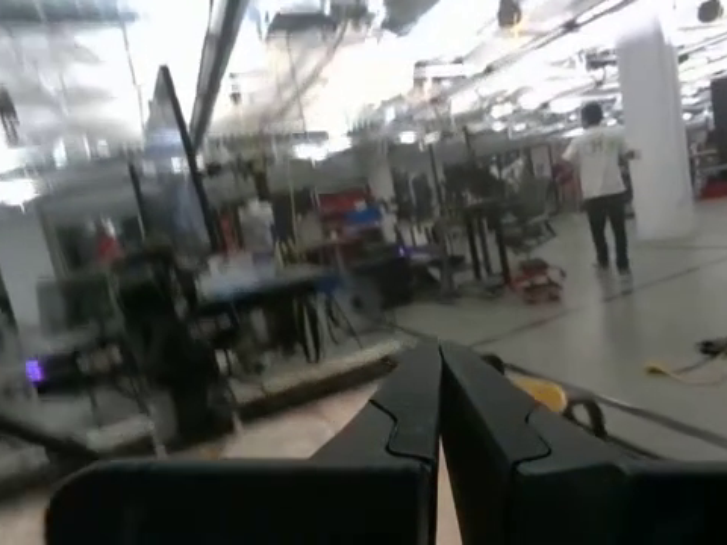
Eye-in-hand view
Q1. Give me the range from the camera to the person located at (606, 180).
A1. 406.0 cm.

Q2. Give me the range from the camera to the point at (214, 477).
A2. 3.6 cm.

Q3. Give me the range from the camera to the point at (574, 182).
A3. 451.8 cm.

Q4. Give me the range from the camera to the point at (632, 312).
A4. 331.9 cm.

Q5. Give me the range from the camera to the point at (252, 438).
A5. 70.6 cm.

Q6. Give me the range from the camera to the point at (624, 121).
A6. 414.6 cm.

